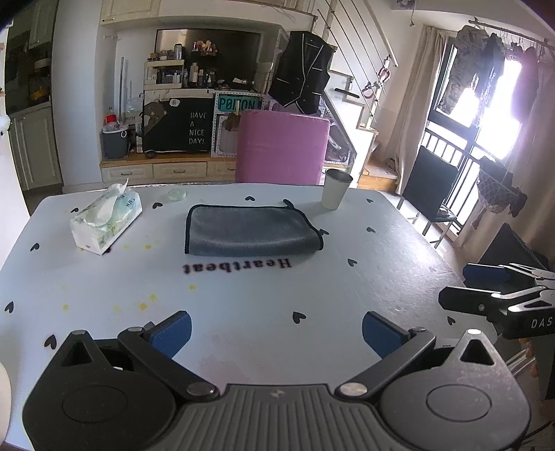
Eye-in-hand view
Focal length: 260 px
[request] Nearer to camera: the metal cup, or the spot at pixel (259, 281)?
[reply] The spot at pixel (259, 281)
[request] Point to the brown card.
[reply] Not in view
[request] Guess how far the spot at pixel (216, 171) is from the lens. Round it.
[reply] 221 cm
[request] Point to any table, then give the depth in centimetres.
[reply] (382, 278), 57 cm
